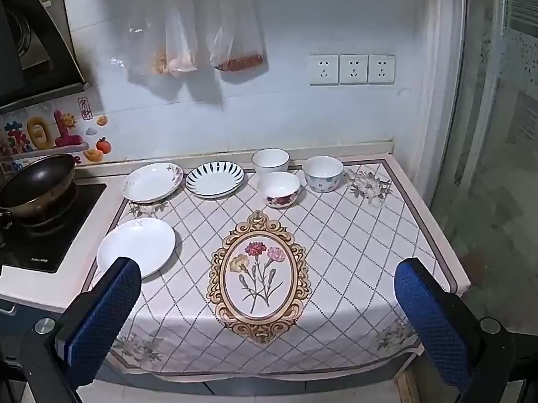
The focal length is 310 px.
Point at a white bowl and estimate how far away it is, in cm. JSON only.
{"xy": [268, 160], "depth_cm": 91.0}
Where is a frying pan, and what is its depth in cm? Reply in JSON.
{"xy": [34, 187], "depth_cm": 81.3}
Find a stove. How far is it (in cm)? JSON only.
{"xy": [40, 243], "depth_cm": 69.8}
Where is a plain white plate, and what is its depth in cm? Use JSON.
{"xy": [147, 241], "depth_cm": 70.6}
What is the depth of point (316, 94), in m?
0.874
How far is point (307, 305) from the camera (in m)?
0.544
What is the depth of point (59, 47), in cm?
63.1
